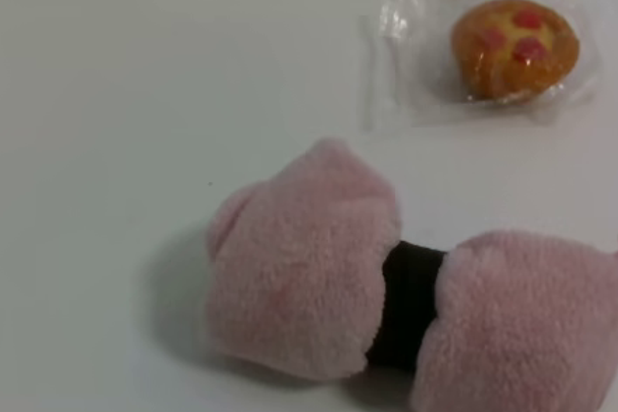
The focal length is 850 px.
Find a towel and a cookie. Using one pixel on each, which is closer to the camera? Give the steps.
Towel: pixel (419, 306), depth ≈ 34.8 cm
Cookie: pixel (513, 46), depth ≈ 48.5 cm
Compare the depths: 34.8 < 48.5
Closer to the camera: towel
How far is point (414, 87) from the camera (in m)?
0.54
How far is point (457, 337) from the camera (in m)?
0.32
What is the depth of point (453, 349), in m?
0.33
